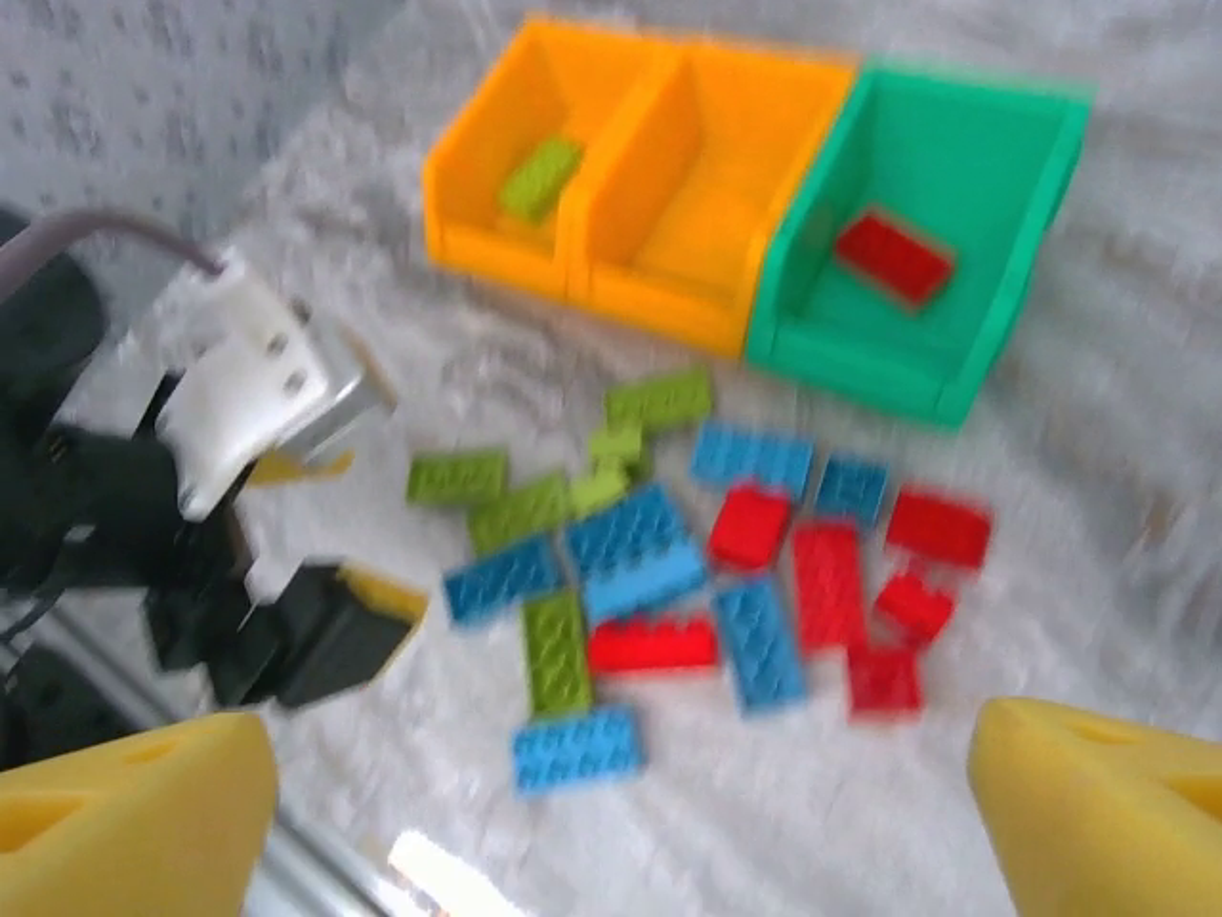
The estimate for the length of the blue brick located at (592, 746) is 6.5 cm.
The green brick located at (554, 621) is approximately 3.1 cm in width.
The breadth of the blue brick located at (592, 746) is about 3.1 cm.
